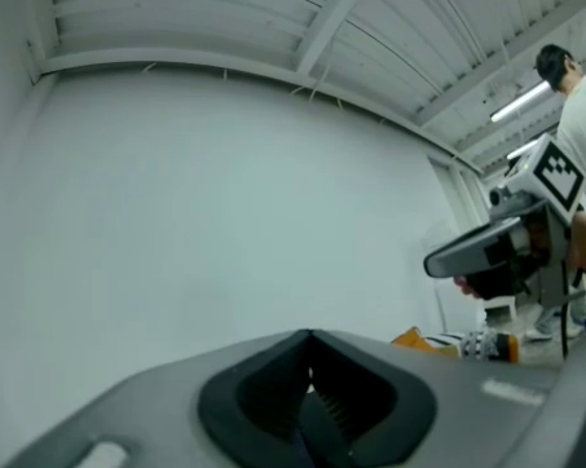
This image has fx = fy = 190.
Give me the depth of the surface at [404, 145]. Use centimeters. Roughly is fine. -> 256 cm
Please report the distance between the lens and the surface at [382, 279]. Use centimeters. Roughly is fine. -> 141 cm
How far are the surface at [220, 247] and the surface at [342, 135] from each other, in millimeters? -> 1675 mm
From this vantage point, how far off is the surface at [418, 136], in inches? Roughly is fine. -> 119 in
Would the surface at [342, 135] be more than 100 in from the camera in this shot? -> Nope
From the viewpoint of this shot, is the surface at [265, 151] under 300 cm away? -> Yep
